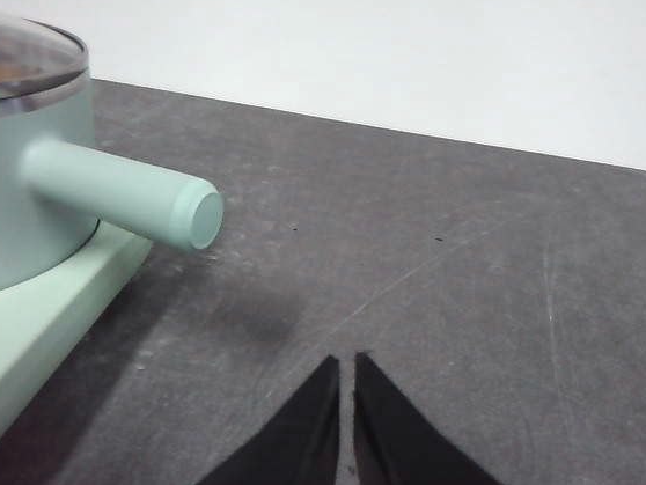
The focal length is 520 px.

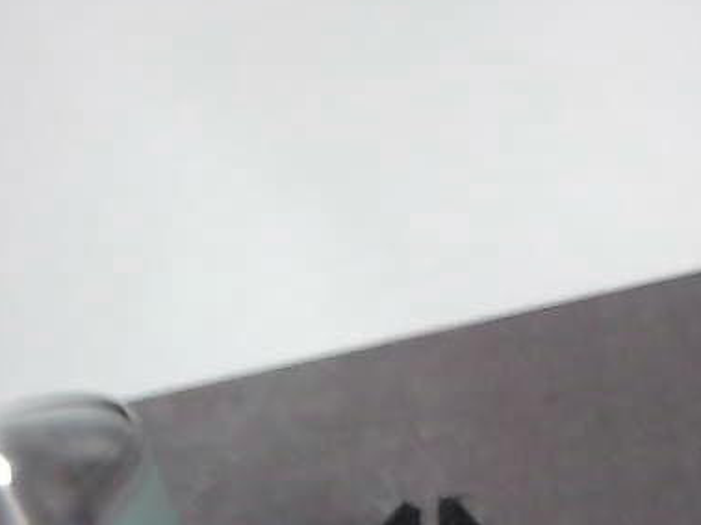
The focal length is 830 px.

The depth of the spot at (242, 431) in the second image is 67 centimetres.
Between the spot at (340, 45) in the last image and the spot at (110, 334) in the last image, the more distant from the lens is the spot at (110, 334) in the last image.
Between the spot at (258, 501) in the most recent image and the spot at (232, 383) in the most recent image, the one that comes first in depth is the spot at (258, 501) in the most recent image.
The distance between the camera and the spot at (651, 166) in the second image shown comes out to 69 centimetres.
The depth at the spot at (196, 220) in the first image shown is 21 centimetres.
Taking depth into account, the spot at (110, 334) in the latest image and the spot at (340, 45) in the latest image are 35 centimetres apart.
